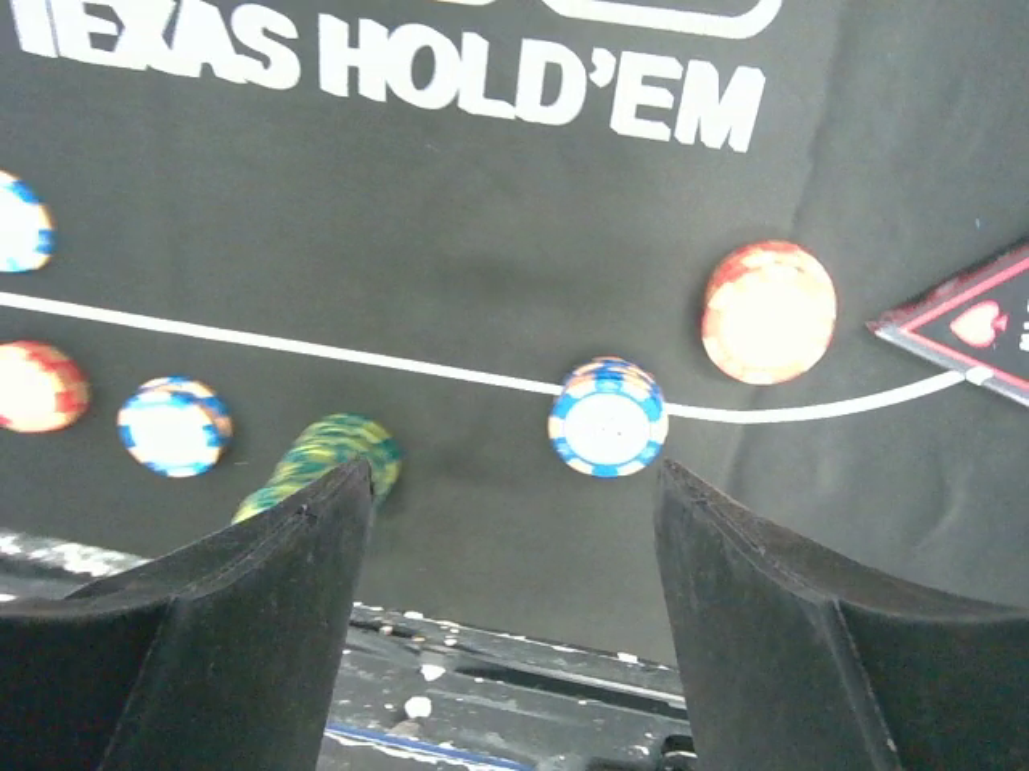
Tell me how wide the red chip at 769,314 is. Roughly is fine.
My estimate is 4 centimetres.
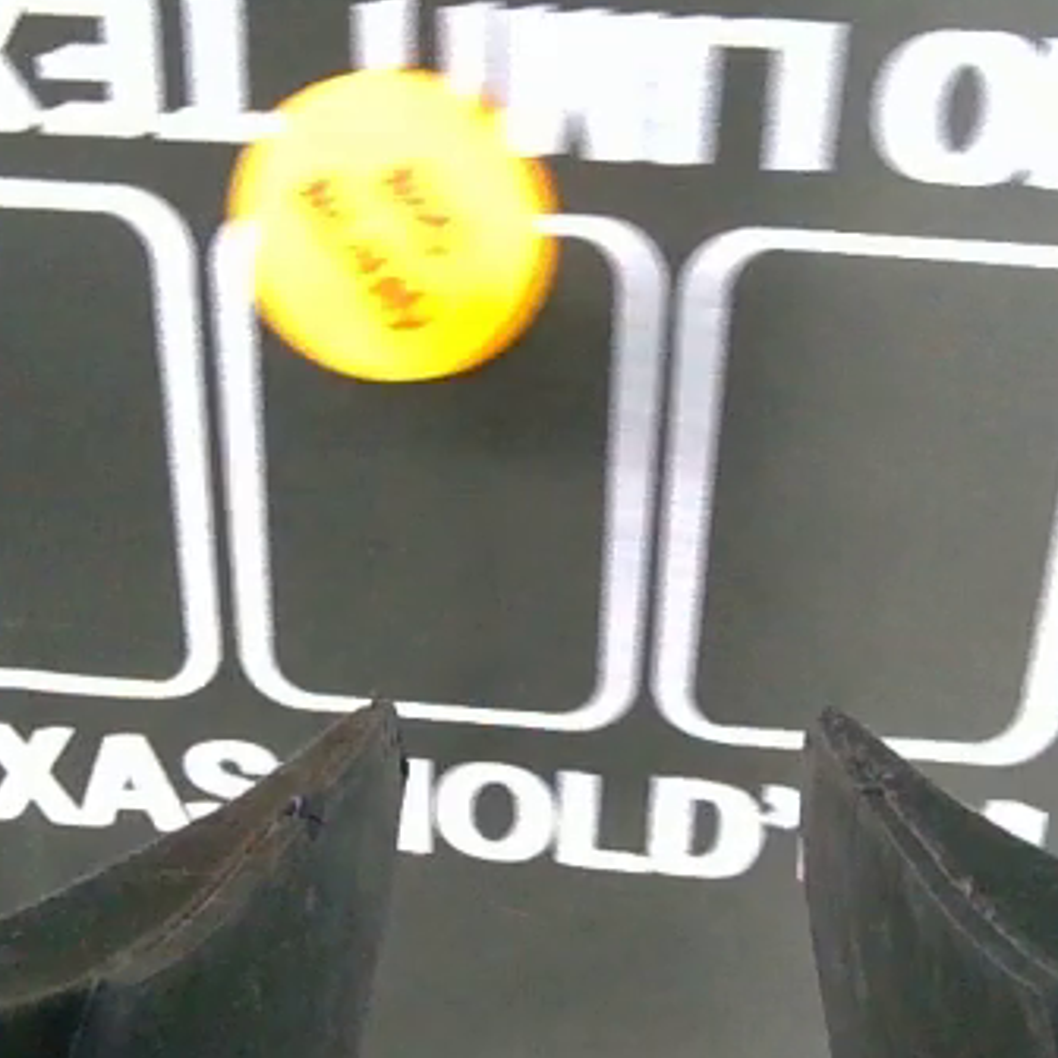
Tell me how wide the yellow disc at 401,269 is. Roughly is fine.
My estimate is 5 centimetres.
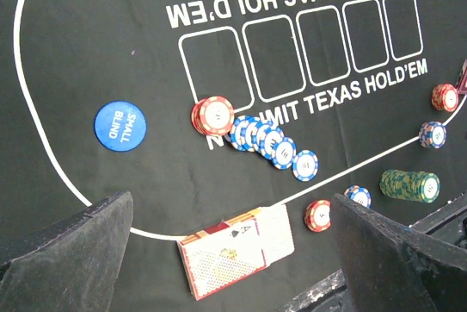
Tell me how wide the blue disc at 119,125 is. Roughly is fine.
My estimate is 5 centimetres.
